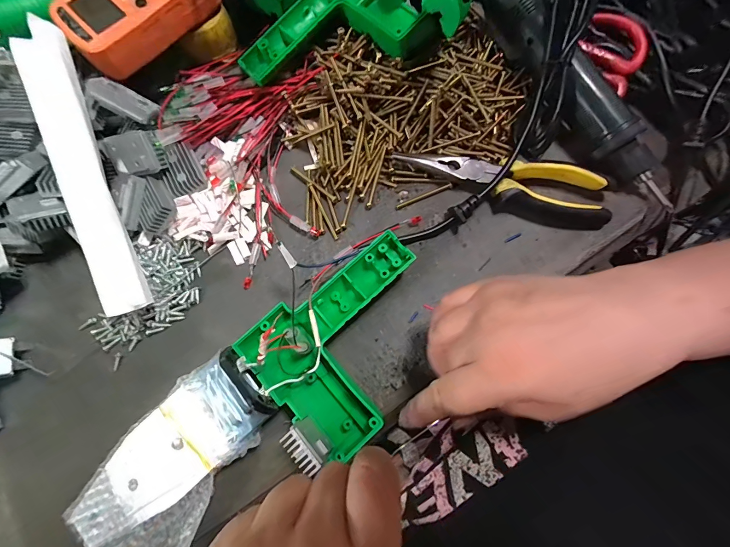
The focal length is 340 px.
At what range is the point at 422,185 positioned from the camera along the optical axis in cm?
31.0

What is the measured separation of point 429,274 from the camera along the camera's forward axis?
0.951 ft

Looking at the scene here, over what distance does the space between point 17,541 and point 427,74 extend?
1.592ft

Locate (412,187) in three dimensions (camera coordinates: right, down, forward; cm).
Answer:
(4.4, -7.9, 30.9)

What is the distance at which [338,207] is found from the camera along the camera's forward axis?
30.4 cm

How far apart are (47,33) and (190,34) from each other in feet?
0.354

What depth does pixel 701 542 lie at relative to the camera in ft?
0.670

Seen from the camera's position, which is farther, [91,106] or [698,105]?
[698,105]

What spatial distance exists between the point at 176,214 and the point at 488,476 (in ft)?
1.015

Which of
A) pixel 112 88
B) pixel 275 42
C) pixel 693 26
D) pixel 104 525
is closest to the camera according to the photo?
pixel 104 525

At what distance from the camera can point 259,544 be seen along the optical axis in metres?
0.131

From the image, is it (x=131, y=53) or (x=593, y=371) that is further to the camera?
(x=131, y=53)

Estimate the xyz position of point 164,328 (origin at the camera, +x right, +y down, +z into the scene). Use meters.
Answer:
(-0.166, 0.046, 0.279)

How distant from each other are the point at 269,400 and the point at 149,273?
0.491 feet

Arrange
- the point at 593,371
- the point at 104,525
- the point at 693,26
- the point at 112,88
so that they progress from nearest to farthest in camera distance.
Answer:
1. the point at 593,371
2. the point at 104,525
3. the point at 112,88
4. the point at 693,26

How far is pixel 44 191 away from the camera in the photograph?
0.262 metres

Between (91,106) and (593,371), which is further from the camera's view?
(91,106)

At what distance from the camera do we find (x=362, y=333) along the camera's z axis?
0.922 feet

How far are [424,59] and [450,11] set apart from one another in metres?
0.072

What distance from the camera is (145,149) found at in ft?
0.914

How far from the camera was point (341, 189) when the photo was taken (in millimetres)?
306

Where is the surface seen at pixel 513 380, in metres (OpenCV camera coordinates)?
(0.072, 0.052, 0.164)

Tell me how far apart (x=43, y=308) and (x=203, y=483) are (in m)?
0.209
